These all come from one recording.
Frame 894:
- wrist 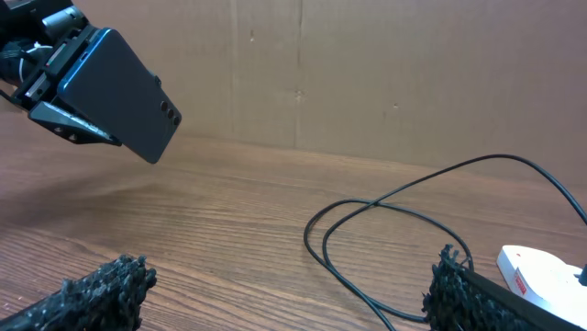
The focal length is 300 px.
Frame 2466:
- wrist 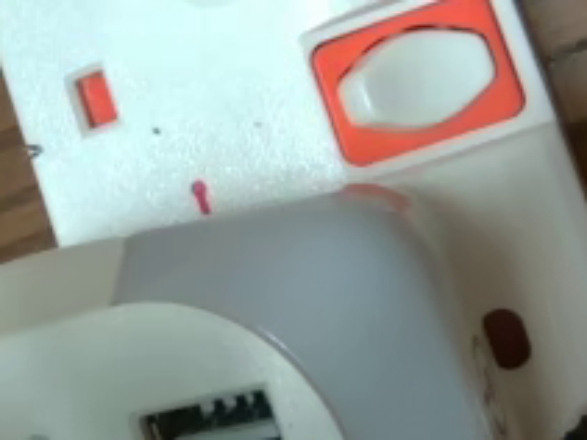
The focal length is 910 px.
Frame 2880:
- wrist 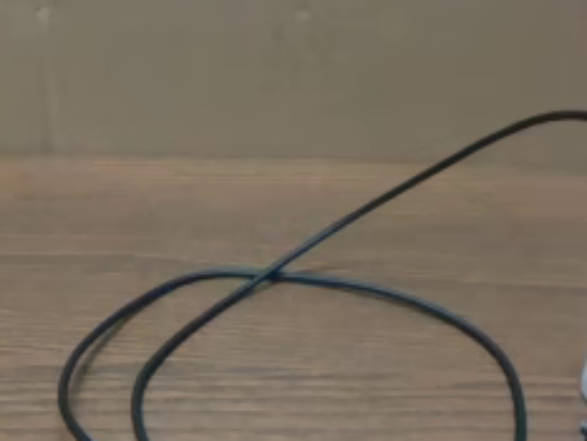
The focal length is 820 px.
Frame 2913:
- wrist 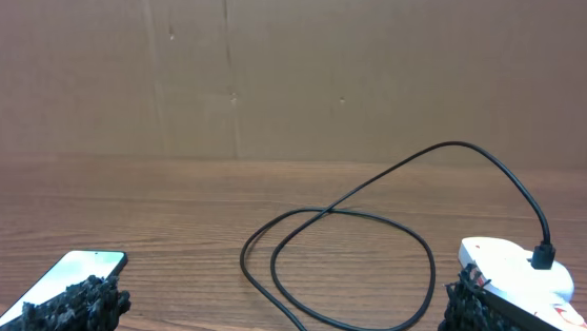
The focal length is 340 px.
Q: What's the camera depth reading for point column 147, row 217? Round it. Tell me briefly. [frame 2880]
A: Depth: 55 cm.
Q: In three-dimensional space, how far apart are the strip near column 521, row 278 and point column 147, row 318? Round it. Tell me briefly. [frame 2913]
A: Roughly 33 cm.
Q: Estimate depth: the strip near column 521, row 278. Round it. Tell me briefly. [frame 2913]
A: Close to 28 cm.
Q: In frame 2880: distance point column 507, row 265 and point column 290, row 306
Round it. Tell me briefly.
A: Approximately 14 cm.
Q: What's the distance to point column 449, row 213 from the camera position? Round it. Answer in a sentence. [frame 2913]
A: I'd estimate 47 cm.
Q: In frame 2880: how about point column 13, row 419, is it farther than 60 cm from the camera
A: no
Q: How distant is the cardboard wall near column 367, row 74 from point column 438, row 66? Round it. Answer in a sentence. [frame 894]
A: I get 12 cm.
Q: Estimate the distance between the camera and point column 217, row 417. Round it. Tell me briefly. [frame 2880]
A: Close to 38 cm.
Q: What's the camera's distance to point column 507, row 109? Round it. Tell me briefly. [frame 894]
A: Maybe 52 cm.
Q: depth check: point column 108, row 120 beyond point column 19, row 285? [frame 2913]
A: yes
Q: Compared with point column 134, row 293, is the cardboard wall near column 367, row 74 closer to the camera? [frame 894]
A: no
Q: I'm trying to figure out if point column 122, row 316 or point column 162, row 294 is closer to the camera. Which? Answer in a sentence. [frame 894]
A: Pretty sure it's point column 122, row 316.
